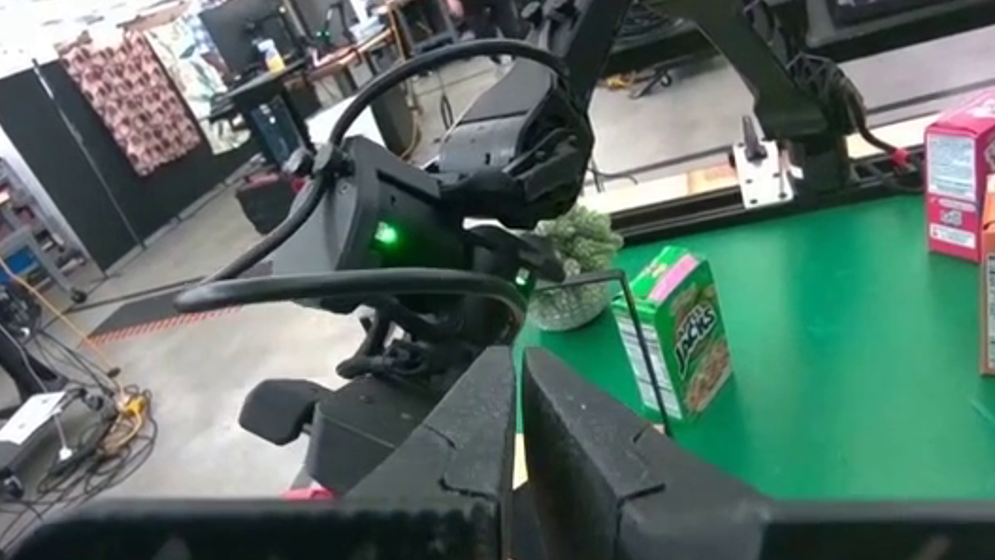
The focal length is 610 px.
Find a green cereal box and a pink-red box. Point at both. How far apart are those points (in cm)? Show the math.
Green cereal box: at (671, 287), depth ~ 44.0 cm
Pink-red box: at (986, 136), depth ~ 45.8 cm
Difference across the image ~ 27.1 cm
Depth difference = 45.8 - 44.0 = 1.8 cm
Total distance = sqrt(difference across the image**2 + depth difference**2) = sqrt(27.1**2 + 1.8**2) = 27.2 cm
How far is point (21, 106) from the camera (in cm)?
457.9
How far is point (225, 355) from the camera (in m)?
2.998
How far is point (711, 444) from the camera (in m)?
0.459
